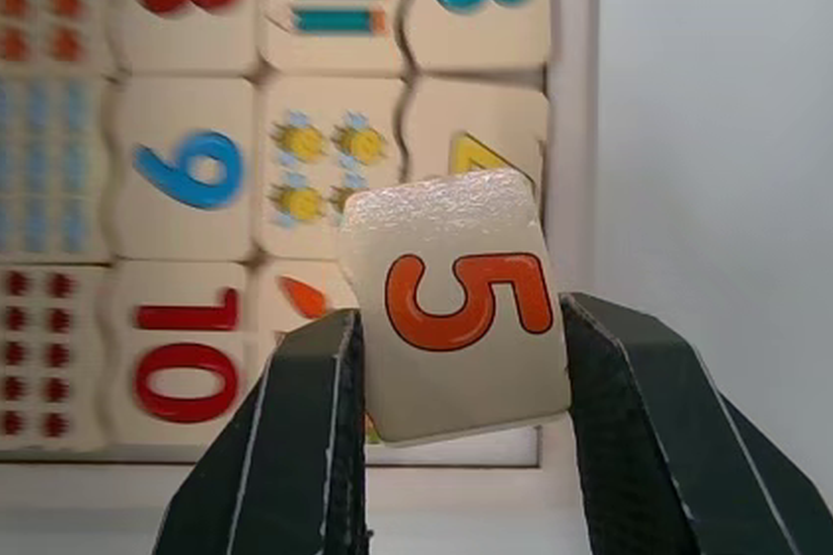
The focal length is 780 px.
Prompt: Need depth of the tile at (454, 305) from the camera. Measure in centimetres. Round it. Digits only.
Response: 10

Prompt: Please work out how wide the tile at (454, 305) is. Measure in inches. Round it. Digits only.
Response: 1

